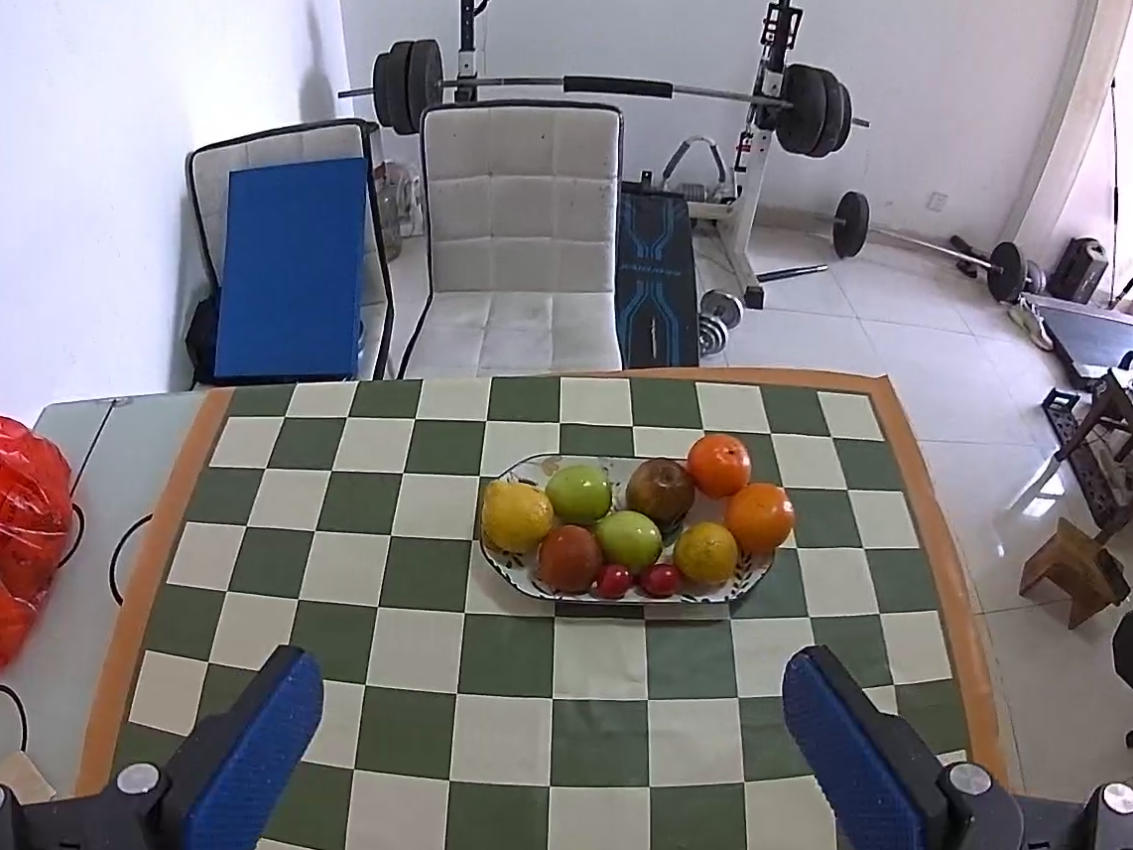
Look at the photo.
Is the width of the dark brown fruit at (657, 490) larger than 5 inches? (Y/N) N.
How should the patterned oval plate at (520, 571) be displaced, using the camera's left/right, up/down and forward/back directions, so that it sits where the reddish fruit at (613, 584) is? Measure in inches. right by 3.1, down by 0.3, back by 1.2
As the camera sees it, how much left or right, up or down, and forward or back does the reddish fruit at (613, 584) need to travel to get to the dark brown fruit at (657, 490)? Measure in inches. right by 1.7, up by 3.1, forward by 1.3
